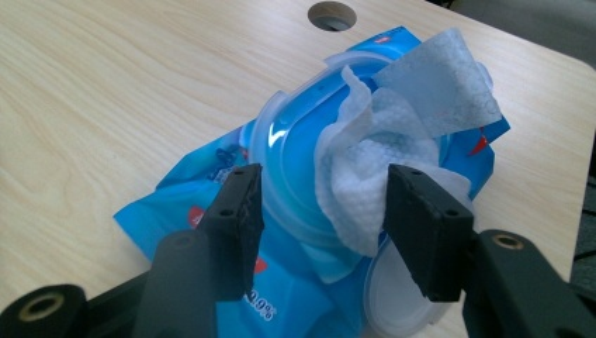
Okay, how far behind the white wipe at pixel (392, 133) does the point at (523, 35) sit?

49.7 inches

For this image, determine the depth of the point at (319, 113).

5.3 inches

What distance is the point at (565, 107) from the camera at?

10.2 inches

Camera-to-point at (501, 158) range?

9.0 inches

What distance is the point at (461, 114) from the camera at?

4.7 inches

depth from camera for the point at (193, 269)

2.4 inches

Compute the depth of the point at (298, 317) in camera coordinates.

5.3 inches

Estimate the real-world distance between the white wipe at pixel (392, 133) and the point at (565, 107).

8.8 inches

